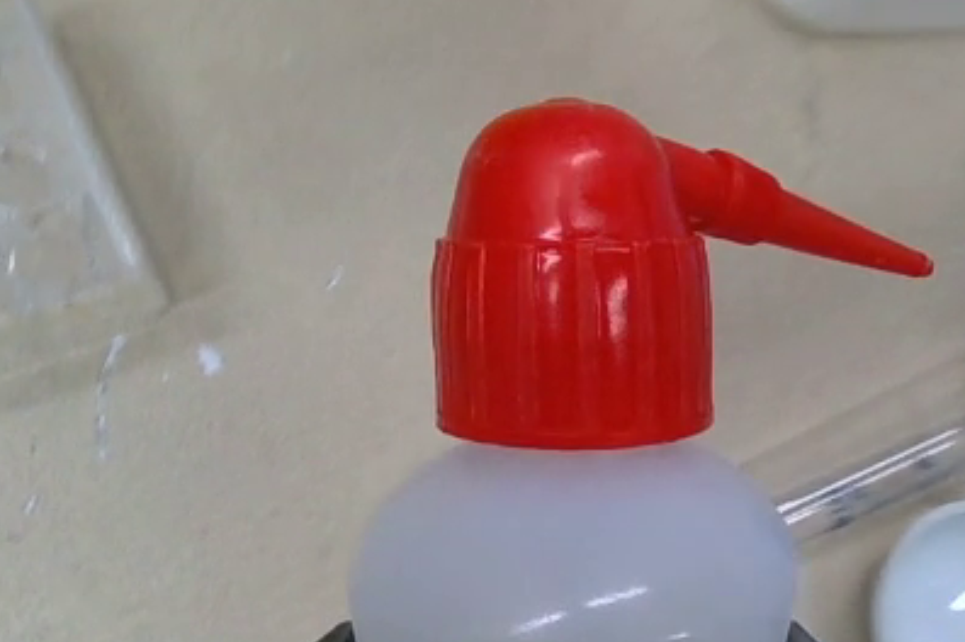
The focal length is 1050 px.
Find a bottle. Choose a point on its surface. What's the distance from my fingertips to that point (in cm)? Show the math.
Where the fingertips would meet: pixel (579, 640), depth ≈ 14.8 cm
Bottle: pixel (577, 555), depth ≈ 11.4 cm
Ahead = object depth − fingertip depth = 11.4 − 14.8 = -3.4 cm
Right of the fingertips ≈ 0.1 cm
Down from the fingertips ≈ -1.5 cm
Total distance = √(ahead² + right² + down²) = √((-3.4)² + 0.1² + (-1.5)²) = 3.7 cm
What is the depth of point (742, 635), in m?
0.120
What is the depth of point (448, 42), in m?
0.285
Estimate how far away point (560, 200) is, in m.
0.113
